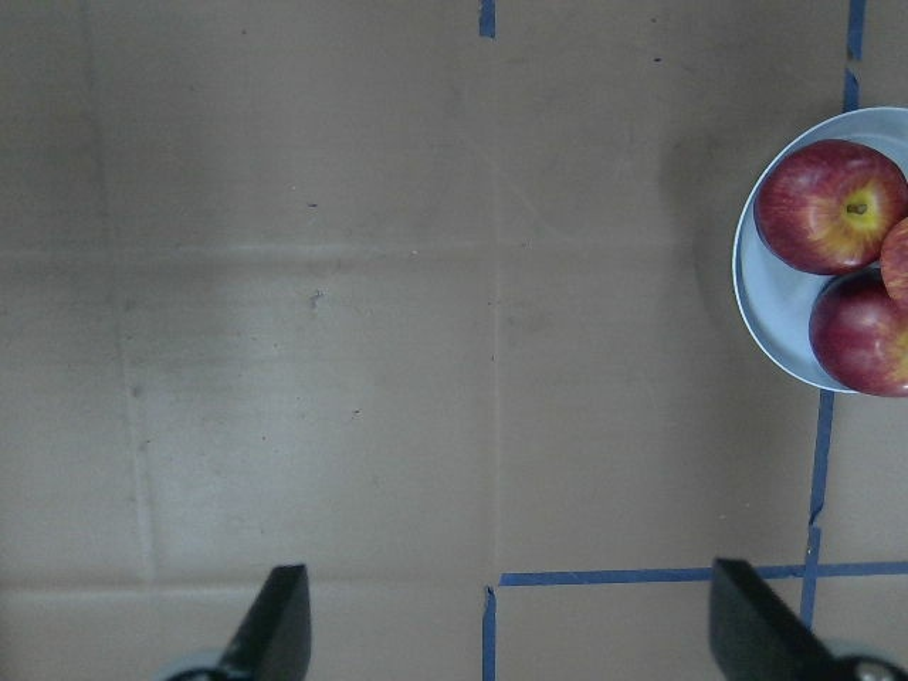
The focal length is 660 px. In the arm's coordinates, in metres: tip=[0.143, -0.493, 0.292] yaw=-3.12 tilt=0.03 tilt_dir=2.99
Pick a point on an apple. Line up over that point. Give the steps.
Apple: pixel (827, 206)
Where the gripper would land: (466, 380)
Offset right in the image ≈ 0.201 m
Offset up in the image ≈ 0.107 m
Image right, in the arm's axes = (cos(yaw), sin(yaw)) = (cos(-3.12), sin(-3.12)) = (-1.000, -0.022)
Image up, in the arm's axes = (-sin(yaw), cos(yaw)) = (0.022, -1.000)
Move = offset right × image right + offset up × image up = 0.201 × (-1.000, -0.022) + 0.107 × (0.022, -1.000) = (-0.199, -0.111) m
Target = tip + move = (0.143, -0.493) + (-0.199, -0.111) = (-0.056, -0.604) m
Length of the move = √((-0.199)² + (-0.111)²) = 0.228 m
Lined up to begin with (within 0.02 m)? 0.228 ≥ 0.02, so no
